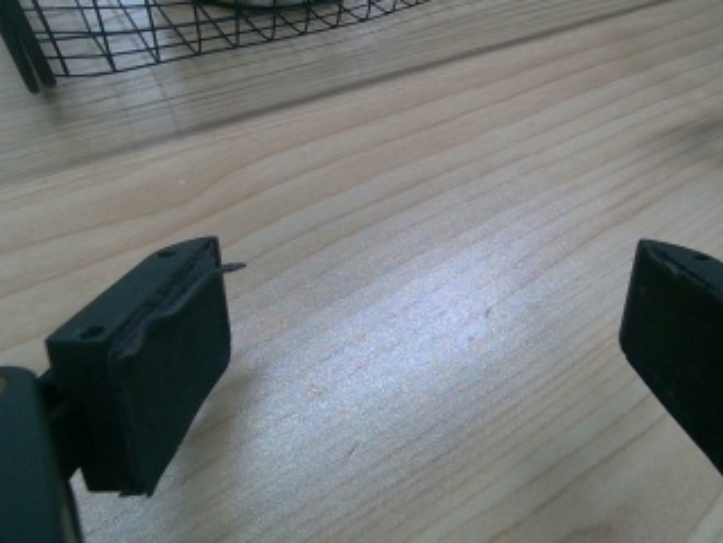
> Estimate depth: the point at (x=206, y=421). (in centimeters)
Looks like 10.8 centimeters.
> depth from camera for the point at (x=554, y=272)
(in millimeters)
Estimated at 139 millimeters.
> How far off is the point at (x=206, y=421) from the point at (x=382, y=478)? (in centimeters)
I'd say 4.0 centimeters.
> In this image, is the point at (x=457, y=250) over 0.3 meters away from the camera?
No.
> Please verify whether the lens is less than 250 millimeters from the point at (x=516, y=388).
Yes.
